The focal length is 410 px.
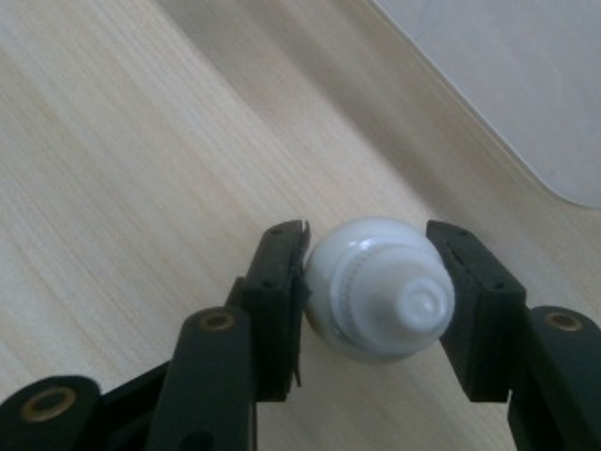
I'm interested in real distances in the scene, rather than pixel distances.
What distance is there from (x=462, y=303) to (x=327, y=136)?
3.02 inches

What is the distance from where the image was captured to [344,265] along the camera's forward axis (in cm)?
7.7

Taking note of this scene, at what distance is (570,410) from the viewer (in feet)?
0.164

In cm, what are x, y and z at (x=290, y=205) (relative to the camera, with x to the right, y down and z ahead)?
(-0.3, -0.6, 13.4)

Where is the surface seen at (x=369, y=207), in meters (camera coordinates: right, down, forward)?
(0.023, -0.006, 0.134)

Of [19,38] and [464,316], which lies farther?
[19,38]

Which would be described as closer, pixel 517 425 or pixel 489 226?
pixel 517 425

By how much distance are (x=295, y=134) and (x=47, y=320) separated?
0.098m

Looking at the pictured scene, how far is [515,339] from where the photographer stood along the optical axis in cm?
7.1

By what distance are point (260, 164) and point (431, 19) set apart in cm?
7.8

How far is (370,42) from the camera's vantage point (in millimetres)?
139

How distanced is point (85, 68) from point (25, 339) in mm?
89

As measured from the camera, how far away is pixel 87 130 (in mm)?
137

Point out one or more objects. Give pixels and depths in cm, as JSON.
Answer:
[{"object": "box", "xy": [570, 96], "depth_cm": 13.7}]

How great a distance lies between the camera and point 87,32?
0.460 feet

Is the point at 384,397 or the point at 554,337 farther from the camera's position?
the point at 384,397

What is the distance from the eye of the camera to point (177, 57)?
13.9 centimetres

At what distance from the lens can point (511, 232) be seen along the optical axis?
13.3 cm
